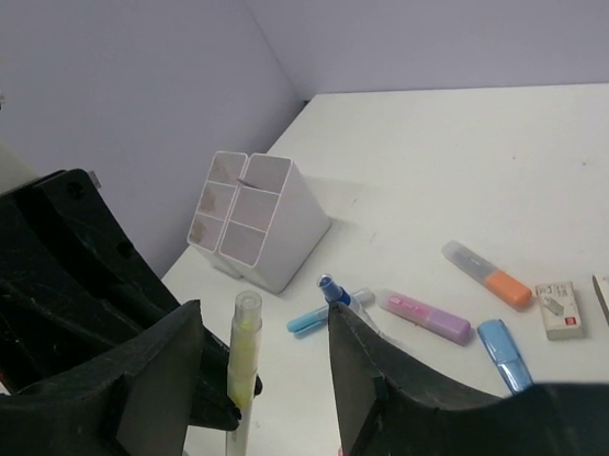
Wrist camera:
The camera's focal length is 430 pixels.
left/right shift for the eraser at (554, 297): 10.6 inches right.
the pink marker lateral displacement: 6.6 inches right.
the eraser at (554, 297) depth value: 16.3 inches.
